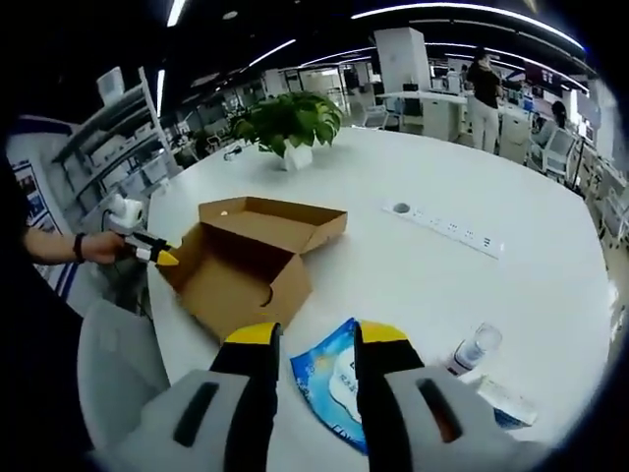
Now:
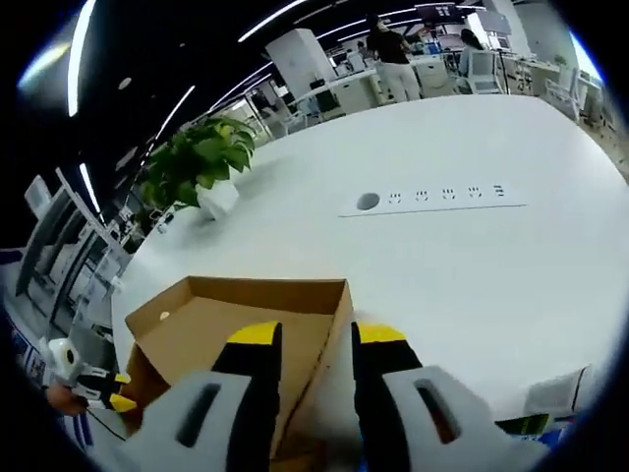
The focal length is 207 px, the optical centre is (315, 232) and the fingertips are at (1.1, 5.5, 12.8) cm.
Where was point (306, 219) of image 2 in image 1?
[357, 201]
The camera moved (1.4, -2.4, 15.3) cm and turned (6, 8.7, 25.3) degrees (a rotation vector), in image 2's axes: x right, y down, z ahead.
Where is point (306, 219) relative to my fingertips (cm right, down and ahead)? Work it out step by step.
Match in image 1: (357, 201)
Lens distortion: small
Without the rotation = (357, 201) rotated by (-6, -8.7, -25.3) degrees = (314, 215)
Disparity in x = 314 − 306 = 8 px, too small to triangulate
Depth by eye ≈ 36.1 cm
Right of the camera = (x − centre x) × depth / focal length = (306 − 315) × 36.1 / 207 = -1.6 cm
Down from the camera = (y − centre y) × depth / focal length = (219 − 232) × 36.1 / 207 = -2.3 cm
Offset = (right, down, depth) − fingertips = (-1.6, -2.3, 36.1) − (1.1, 5.5, 12.8) = (-2.7, -7.8, 23.3) cm
If I closed now, would that point be between the fingertips? no
